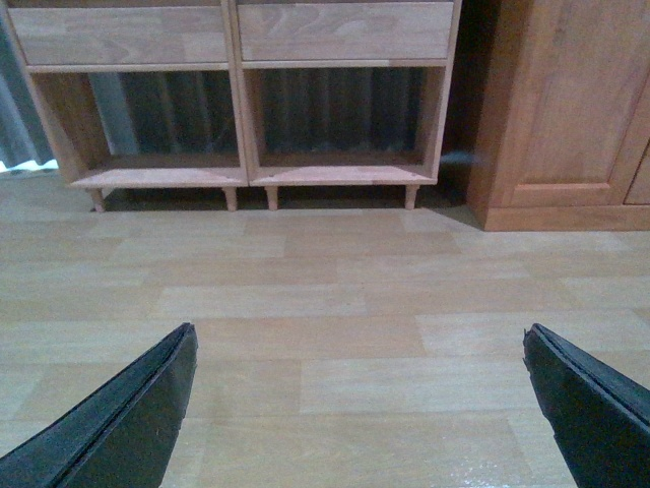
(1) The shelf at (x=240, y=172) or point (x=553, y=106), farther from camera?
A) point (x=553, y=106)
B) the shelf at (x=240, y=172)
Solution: B) the shelf at (x=240, y=172)
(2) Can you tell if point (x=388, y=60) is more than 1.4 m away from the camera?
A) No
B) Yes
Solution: A) No
